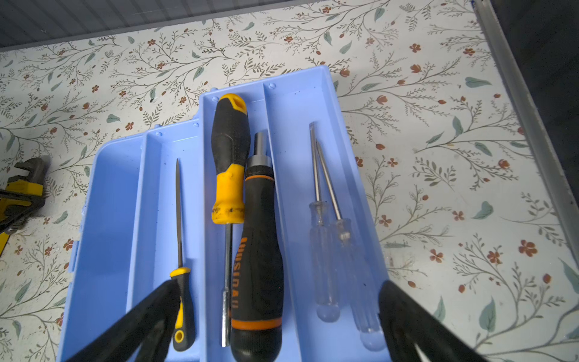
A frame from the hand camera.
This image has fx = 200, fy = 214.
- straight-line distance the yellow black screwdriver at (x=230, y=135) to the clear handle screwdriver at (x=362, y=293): 0.142 metres.
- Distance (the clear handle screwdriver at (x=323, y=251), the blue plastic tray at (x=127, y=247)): 0.288 metres.
